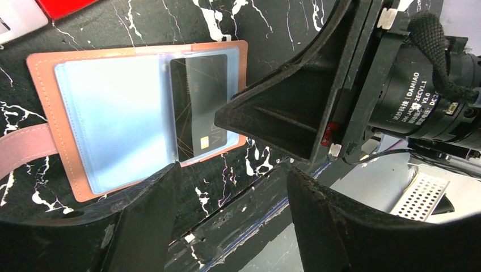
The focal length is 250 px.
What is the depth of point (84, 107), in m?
0.158
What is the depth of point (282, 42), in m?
0.253
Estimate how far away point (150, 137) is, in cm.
19.1
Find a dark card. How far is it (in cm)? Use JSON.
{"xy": [197, 72], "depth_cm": 19.0}
